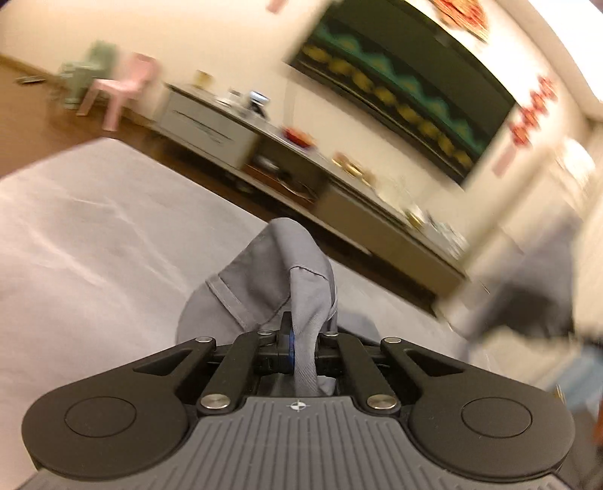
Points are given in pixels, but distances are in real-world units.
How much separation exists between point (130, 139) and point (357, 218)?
1535 millimetres

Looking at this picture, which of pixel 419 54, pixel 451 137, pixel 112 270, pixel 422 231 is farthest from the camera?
pixel 422 231

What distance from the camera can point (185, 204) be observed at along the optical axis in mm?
471

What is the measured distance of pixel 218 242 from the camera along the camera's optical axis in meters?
0.447

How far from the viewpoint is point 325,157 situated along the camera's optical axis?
176.1cm

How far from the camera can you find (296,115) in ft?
5.531

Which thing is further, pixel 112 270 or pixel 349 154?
pixel 349 154

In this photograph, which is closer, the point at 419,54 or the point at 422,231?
the point at 419,54

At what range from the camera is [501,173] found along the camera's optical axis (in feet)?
5.551

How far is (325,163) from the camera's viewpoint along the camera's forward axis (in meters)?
1.632

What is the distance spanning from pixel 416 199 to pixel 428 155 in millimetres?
355

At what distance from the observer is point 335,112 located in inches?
65.04

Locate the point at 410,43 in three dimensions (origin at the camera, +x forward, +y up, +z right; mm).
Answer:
(1273, 1274, 685)

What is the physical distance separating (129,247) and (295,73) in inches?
65.74

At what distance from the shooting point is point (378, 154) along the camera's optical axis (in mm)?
1763

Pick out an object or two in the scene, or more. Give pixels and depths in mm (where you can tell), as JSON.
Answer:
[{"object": "white-covered table", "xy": [87, 234], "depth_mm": 294}, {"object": "grey garment", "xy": [264, 271]}]

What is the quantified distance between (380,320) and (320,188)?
4.153 feet

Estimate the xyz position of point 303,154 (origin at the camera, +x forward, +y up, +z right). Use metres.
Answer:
(1.515, 0.546, 0.028)
